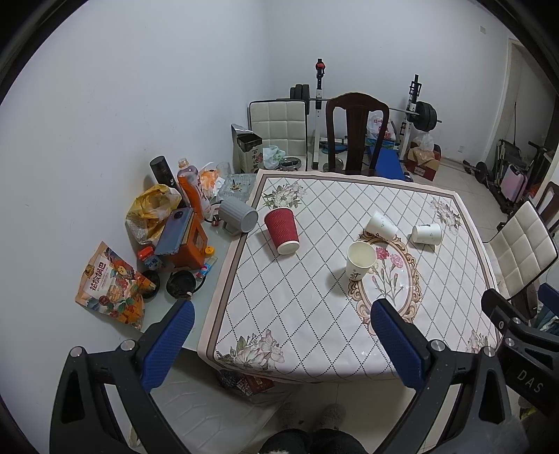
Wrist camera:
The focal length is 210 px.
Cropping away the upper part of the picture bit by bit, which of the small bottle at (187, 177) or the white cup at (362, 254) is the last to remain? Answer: the white cup
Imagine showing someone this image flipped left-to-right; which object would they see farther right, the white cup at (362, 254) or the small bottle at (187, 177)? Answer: the small bottle
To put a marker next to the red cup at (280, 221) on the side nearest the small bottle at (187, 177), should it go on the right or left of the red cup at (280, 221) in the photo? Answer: left
